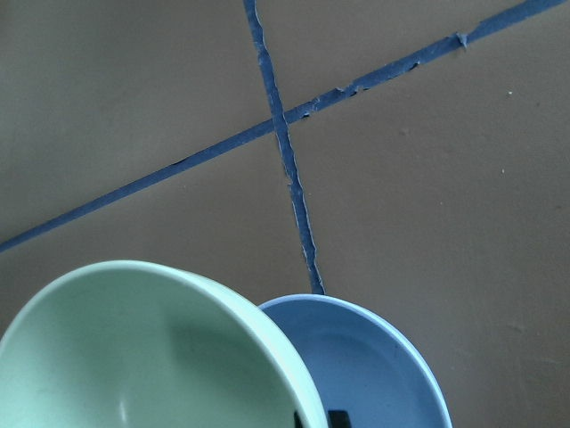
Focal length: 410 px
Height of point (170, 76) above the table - 0.0 centimeters.
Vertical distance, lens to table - 25.7 centimeters.
